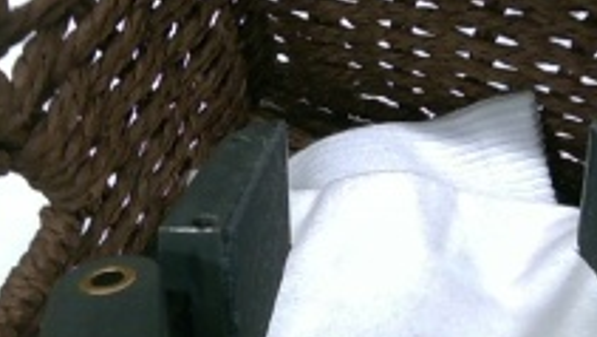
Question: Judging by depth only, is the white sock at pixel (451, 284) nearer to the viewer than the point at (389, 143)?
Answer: yes

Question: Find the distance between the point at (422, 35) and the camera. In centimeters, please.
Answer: ~17.6 cm

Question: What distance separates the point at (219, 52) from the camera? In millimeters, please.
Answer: ~182 mm

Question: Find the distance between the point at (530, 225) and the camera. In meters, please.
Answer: ~0.160 m

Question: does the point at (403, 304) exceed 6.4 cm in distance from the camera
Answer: yes

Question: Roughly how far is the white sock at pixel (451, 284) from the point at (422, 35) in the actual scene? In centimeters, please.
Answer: ~7.2 cm

